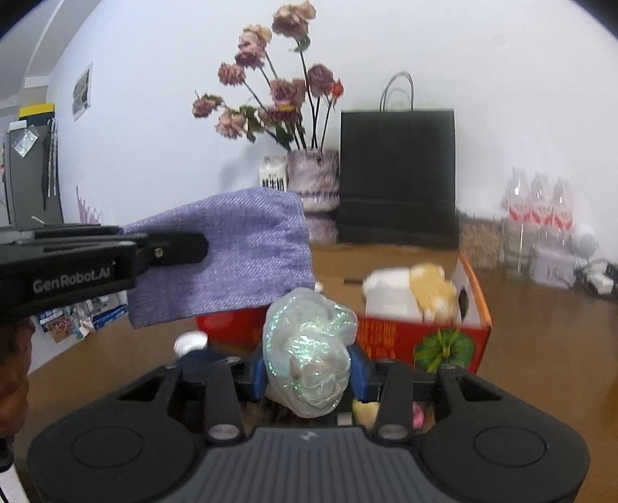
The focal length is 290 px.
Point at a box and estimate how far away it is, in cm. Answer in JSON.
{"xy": [342, 267], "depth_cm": 48.8}
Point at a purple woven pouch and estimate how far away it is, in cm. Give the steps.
Position in the image: (256, 233)
Edges: (205, 199), (225, 310)
Apparent span = √((225 - 205)² + (310 - 199)²) = 113 px
Real span ≈ 6.8 cm
Depth = focal length × real span / apparent span = 290 × 6.8 / 113 = 17.5 cm
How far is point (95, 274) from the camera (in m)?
0.08
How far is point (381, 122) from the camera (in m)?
0.53
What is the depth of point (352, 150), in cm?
57.3
